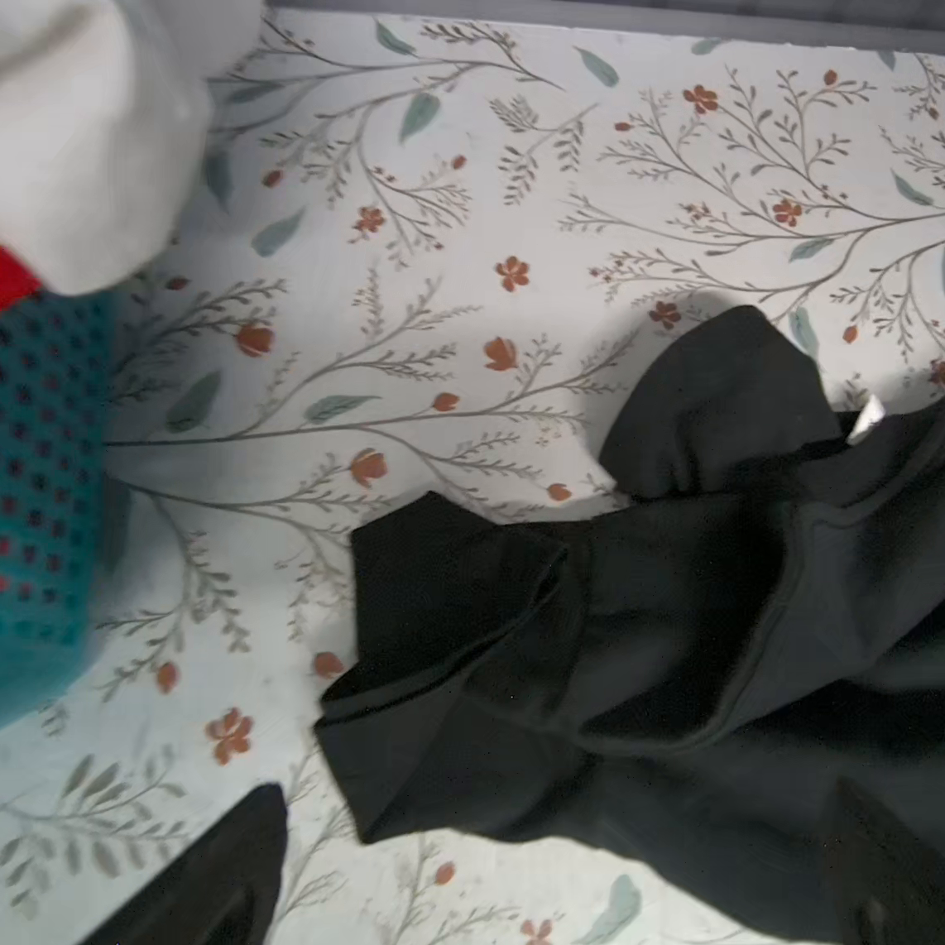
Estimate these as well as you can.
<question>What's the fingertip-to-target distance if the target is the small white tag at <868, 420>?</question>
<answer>Approximately 8.8 in.</answer>
